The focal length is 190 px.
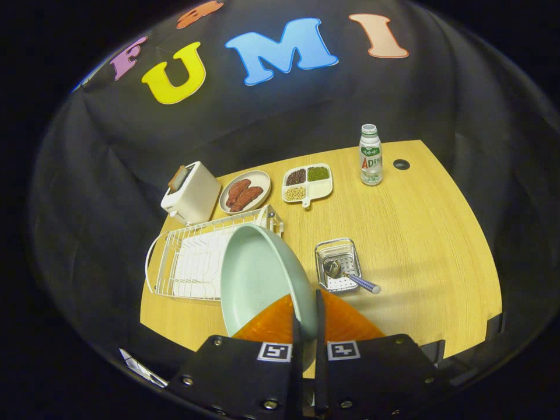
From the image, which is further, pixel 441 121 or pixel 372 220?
pixel 441 121

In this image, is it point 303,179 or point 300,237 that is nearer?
point 300,237

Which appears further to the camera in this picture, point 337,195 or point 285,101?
point 285,101

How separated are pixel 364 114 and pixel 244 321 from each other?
2.640ft

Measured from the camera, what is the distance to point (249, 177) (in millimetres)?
709

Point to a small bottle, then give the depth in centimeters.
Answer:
(370, 154), 40.6 centimeters

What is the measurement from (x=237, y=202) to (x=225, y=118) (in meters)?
0.391

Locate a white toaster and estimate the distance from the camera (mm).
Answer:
(192, 192), 582 mm

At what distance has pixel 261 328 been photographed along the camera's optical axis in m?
0.084

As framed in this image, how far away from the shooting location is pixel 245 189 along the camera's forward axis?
0.660 metres

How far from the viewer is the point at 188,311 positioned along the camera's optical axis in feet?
1.386

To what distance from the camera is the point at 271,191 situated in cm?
63.6

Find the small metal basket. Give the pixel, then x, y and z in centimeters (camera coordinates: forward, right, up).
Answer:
(337, 263), at (35.3, 11.2, -12.2)

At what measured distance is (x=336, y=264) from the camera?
0.350m

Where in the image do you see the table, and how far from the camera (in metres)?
[427,245], 0.315 metres

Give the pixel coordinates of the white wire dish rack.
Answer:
(189, 262)

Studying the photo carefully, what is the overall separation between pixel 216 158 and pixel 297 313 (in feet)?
2.781

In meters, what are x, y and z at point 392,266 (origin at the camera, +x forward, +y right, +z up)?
(0.321, 0.224, -0.133)

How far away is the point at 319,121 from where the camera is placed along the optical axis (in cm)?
66.0

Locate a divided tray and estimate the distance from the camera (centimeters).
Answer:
[307, 183], 57.1 centimeters

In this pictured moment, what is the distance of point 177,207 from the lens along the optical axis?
553 mm

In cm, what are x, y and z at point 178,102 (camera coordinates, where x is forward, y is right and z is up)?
(56.3, -43.0, 48.9)

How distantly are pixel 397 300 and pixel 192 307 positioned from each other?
509 mm
